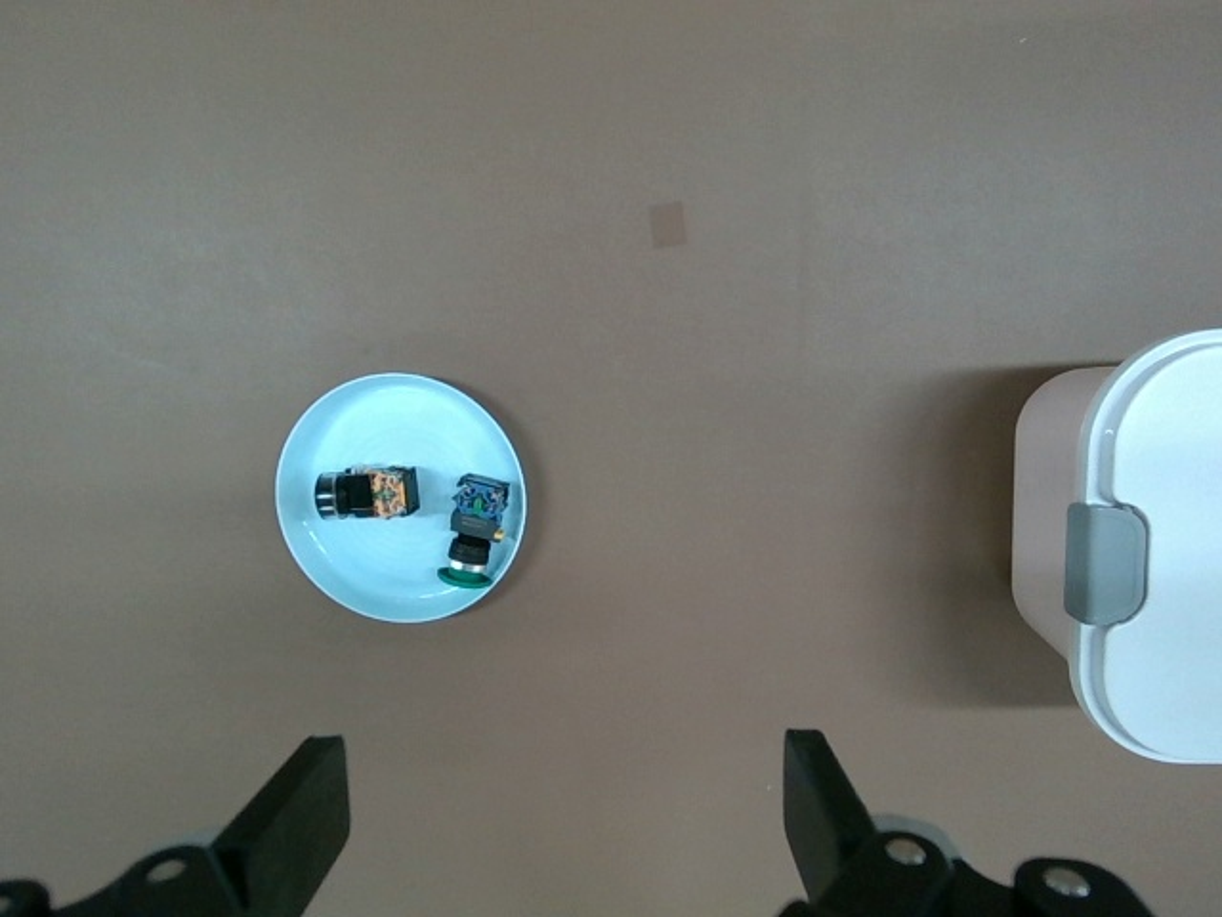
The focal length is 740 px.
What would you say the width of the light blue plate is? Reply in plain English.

About 18.3 cm across.

